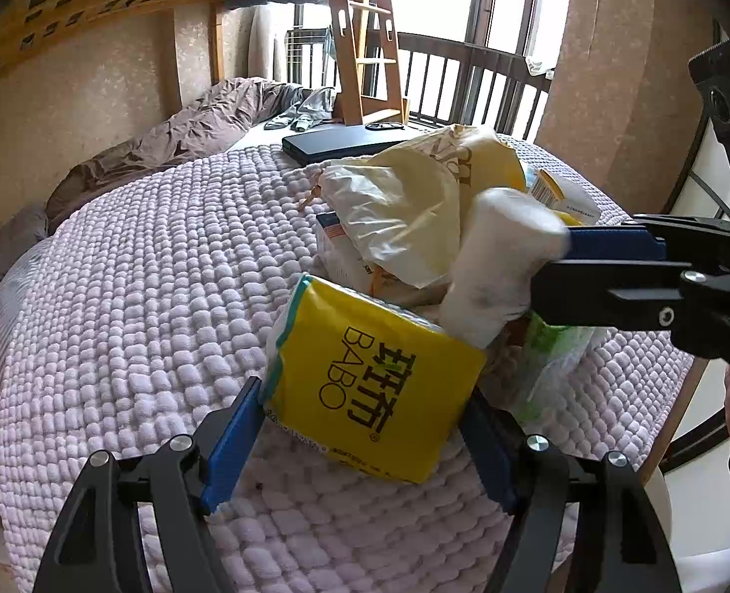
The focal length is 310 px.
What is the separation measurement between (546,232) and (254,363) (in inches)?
4.95

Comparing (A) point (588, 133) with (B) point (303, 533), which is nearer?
(B) point (303, 533)

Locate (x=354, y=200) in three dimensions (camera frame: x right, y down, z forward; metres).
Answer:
(-0.005, -0.046, 0.142)

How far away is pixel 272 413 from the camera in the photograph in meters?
0.099

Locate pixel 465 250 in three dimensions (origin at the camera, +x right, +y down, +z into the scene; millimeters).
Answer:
(31, -15, 92)

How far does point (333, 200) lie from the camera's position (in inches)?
5.93

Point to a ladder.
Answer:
(364, 52)

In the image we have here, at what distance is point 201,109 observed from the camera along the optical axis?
149.6cm

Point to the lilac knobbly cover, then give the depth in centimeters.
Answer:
(135, 292), 15.3 centimeters

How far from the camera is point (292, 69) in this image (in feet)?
6.865

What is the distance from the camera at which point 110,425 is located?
0.319 feet

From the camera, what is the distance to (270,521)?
8.7 centimetres

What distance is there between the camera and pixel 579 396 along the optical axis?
0.429ft

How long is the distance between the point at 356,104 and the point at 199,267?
115.1 cm

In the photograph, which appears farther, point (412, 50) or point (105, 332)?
point (412, 50)

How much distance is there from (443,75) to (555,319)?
2.255 metres

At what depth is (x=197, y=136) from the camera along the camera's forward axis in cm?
128.5

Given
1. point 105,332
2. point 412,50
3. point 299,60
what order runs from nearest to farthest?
point 105,332 → point 412,50 → point 299,60

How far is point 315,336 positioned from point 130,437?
101 millimetres
